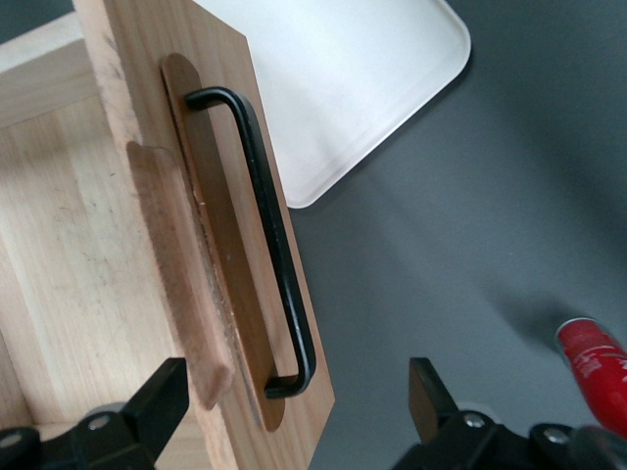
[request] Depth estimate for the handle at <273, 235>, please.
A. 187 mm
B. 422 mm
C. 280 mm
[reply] A
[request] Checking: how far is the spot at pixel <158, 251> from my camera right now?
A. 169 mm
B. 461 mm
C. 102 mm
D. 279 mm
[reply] A
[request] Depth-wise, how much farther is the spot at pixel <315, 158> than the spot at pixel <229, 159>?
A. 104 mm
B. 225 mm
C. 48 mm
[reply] B
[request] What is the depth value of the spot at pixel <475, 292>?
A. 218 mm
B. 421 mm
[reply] B
